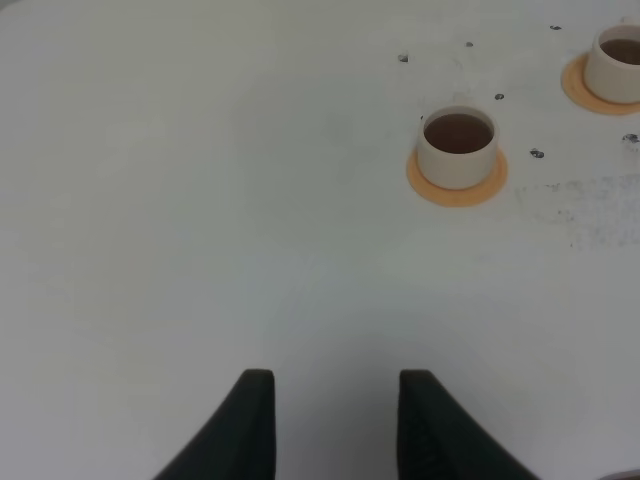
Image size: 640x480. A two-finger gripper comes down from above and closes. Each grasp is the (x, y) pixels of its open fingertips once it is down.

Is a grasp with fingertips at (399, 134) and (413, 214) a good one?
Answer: No

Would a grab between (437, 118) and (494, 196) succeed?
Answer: Yes

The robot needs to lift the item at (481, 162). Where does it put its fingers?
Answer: [[402, 155], [510, 161]]

